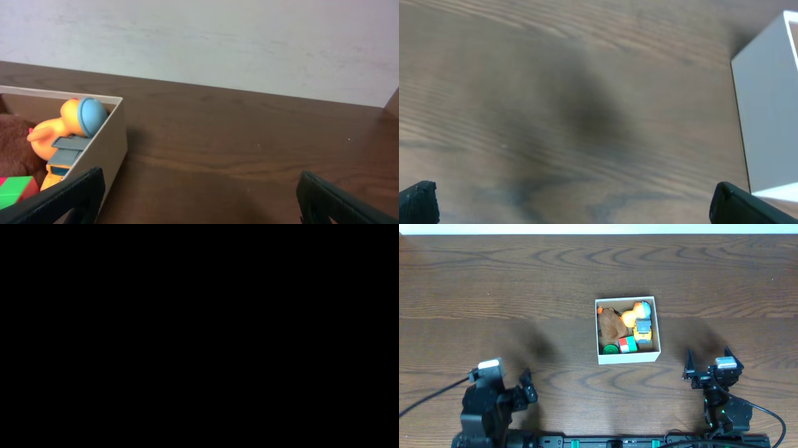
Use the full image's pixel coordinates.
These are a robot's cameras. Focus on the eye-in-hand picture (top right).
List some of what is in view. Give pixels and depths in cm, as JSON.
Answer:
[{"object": "box wall", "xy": [772, 115], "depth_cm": 32.9}]

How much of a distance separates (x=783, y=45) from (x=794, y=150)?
11.3 cm

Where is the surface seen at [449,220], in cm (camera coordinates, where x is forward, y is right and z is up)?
(27.4, -14.7, -10.8)

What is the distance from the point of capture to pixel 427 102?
12.44 inches

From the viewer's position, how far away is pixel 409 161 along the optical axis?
287mm

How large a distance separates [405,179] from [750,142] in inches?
15.27

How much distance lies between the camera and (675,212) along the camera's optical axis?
1.059 feet

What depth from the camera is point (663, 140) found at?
1.165 ft

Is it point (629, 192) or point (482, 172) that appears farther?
point (629, 192)

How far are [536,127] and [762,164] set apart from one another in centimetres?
25.3

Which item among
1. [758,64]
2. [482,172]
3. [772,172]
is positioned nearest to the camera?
[482,172]

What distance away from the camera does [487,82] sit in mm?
341

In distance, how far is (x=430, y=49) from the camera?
0.344m

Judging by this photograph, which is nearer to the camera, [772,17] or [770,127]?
[770,127]

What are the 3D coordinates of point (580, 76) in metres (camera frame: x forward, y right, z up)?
(0.369, -0.024, 0.046)

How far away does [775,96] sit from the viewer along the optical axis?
32.6 centimetres

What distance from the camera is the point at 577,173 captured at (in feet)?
1.046

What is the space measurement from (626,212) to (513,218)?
0.117 metres
